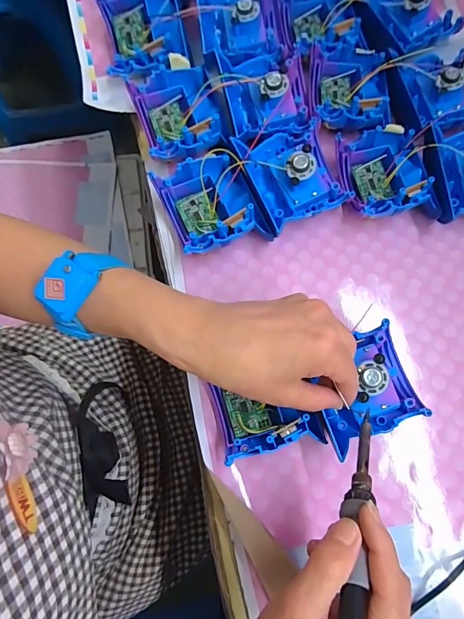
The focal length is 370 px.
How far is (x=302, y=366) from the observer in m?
0.216

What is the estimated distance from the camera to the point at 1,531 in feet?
0.648

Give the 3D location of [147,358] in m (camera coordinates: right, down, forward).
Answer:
(-0.110, 0.076, 0.521)

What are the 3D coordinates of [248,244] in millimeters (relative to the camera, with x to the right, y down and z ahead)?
(20, -55, 354)

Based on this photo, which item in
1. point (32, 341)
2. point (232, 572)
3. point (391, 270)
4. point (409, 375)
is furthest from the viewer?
point (32, 341)

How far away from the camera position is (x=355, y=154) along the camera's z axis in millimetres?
356

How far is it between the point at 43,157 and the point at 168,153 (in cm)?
72.4

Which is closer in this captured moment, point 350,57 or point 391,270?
point 391,270

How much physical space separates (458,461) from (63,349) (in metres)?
0.423

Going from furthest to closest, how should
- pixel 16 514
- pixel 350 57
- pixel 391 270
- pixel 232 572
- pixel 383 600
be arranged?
pixel 350 57 → pixel 391 270 → pixel 232 572 → pixel 16 514 → pixel 383 600

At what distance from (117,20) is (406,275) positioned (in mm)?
375

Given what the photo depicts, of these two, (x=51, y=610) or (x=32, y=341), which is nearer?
(x=51, y=610)

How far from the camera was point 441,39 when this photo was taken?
1.333ft

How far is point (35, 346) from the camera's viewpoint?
439 mm

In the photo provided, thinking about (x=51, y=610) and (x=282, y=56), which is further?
(x=282, y=56)

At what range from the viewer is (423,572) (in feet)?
0.844

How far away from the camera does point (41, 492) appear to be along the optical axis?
232 millimetres

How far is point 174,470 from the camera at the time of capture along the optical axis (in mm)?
461

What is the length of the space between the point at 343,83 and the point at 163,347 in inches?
12.86

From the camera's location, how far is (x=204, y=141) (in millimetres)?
357

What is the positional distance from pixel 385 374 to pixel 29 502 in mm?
249

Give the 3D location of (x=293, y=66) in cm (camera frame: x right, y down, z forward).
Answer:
(6.5, -22.7, 38.4)

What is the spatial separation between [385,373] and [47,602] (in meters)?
0.262
